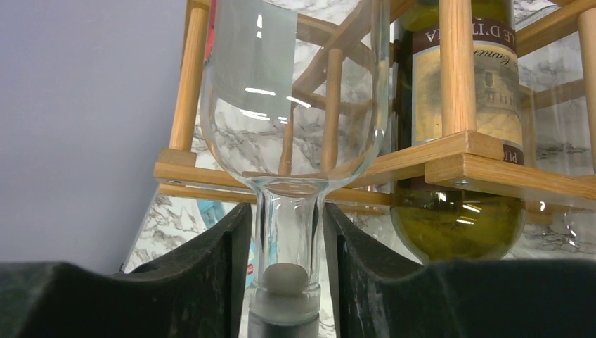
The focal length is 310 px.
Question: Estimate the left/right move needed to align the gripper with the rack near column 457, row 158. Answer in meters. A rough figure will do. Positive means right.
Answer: 0.06

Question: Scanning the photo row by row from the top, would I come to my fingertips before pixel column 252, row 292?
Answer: Yes.

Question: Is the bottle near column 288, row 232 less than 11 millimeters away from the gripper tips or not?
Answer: No.

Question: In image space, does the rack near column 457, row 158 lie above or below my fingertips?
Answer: Above.

